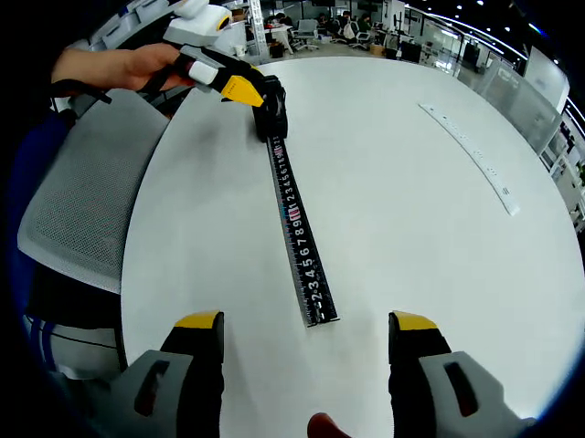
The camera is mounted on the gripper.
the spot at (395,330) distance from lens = 78 mm.
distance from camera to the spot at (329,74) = 396 mm.
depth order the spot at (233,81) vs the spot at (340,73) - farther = The spot at (340,73).
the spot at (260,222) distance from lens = 196 mm.
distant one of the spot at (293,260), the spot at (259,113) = The spot at (259,113).
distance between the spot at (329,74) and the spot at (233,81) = 373 mm.
